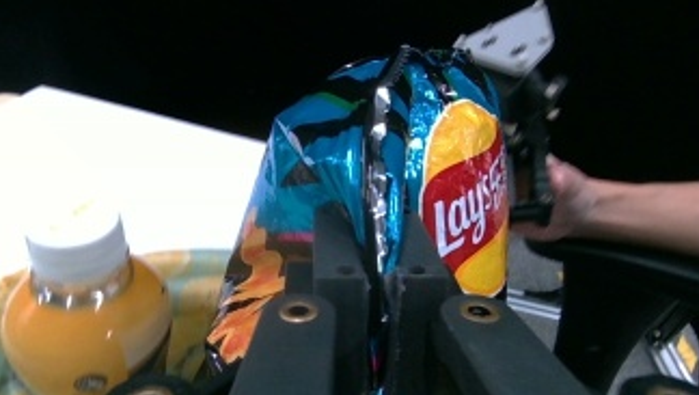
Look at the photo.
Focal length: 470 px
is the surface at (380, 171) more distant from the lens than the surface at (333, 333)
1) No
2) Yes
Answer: 2)
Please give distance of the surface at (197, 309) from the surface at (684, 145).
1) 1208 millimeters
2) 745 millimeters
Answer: 1)
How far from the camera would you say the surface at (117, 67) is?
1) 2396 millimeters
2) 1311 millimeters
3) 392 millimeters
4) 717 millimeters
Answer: 2)
